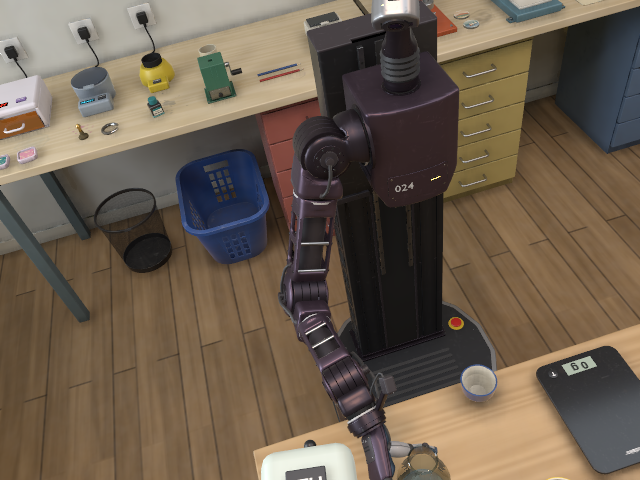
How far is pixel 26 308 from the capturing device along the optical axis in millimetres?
2505

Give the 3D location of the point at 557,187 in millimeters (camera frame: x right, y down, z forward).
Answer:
(1034, -229, 2540)

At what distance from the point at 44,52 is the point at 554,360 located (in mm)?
2050

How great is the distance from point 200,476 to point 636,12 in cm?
228.5

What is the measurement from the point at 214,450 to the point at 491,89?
162.6 centimetres

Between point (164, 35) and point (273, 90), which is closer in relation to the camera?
point (273, 90)

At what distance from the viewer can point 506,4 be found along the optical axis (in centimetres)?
205.6

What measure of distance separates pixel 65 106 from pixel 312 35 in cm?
132.0

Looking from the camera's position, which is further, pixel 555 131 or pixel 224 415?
pixel 555 131

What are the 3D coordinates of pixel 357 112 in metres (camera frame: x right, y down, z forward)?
(0.066, -0.226, 1.034)

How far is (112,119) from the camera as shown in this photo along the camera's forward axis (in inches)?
77.61

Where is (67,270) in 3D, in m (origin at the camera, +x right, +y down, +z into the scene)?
(-1.137, 0.137, 2.627)

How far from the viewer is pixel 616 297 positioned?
2.12 meters

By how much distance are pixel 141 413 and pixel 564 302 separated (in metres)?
1.58

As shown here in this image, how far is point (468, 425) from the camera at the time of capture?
1099mm

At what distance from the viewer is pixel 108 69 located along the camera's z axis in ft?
7.27

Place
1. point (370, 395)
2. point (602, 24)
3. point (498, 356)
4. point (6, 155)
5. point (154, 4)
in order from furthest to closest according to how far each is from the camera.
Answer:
point (602, 24) → point (154, 4) → point (498, 356) → point (6, 155) → point (370, 395)

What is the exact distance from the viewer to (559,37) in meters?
2.77

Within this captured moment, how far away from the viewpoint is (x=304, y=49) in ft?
6.91

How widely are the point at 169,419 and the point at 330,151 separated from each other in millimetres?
1416

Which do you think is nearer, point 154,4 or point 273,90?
point 273,90

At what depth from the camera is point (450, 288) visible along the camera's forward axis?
225.6 centimetres

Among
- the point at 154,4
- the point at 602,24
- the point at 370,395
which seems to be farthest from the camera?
the point at 602,24
